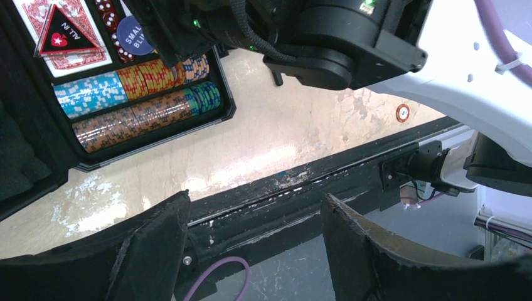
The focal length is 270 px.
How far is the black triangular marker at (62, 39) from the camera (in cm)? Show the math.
True size ≈ 4.5 cm
Edge pixels: (48, 54), (76, 25)
Apparent size = √((76 - 48)² + (54 - 25)²) = 40 px
Depth = focal length × true size / apparent size = 270 × 4.5 / 40 = 30.4 cm
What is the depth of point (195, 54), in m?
0.28
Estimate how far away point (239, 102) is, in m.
0.44
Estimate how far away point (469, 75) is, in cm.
16.1
